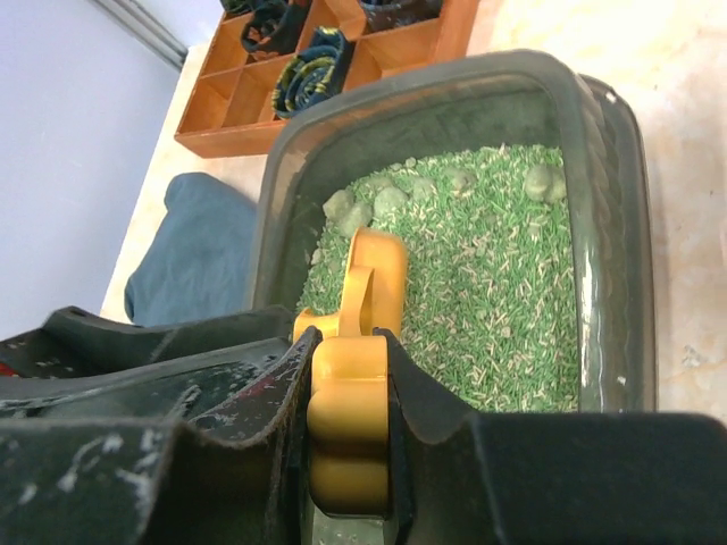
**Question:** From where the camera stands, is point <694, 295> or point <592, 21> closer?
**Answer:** Point <694, 295>

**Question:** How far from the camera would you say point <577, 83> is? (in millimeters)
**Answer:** 218 millimeters

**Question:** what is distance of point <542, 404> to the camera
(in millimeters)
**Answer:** 257 millimeters

